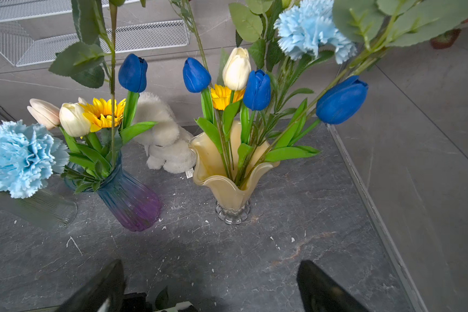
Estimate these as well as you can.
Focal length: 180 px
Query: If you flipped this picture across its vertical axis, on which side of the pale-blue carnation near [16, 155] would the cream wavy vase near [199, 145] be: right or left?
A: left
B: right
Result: A: left
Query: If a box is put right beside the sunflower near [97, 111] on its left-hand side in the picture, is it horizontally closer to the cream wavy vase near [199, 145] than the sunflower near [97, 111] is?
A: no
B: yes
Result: A: no
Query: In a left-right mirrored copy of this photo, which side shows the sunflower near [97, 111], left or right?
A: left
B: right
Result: B: right
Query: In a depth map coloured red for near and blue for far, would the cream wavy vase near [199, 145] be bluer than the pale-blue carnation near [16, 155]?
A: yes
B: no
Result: A: yes
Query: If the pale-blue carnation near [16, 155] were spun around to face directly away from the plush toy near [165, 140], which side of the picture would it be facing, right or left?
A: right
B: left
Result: B: left
